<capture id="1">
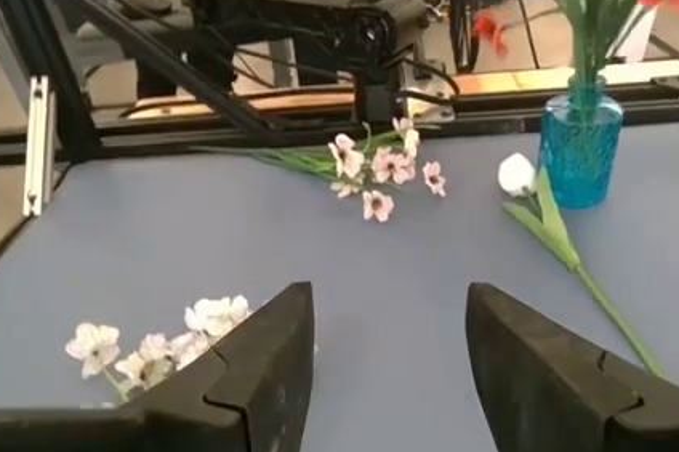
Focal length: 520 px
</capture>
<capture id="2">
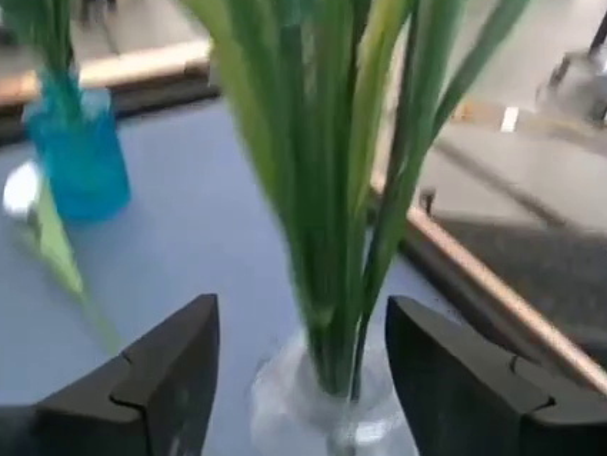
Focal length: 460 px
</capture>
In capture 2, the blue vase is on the left.
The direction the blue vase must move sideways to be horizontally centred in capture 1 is left.
